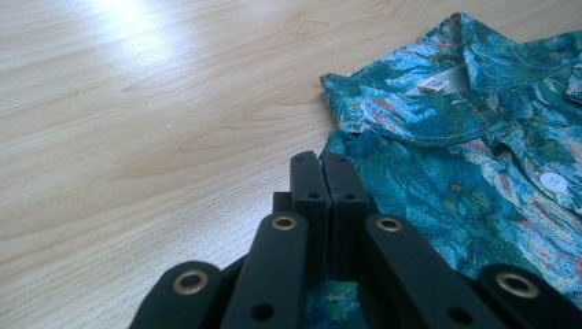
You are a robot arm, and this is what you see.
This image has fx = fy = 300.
closer one? pixel (571, 81) / pixel (533, 154)
Tell me briefly.

The nearer one is pixel (533, 154).

How far apart, point to point, are pixel (560, 29) and pixel (497, 247)? A rough figure will do. Tell me briefly.

Around 26 cm.

Quick check: how far is pixel (571, 81) from pixel (87, 306)? A rough figure will do. Tell me briefly.

About 32 cm, straight-line.

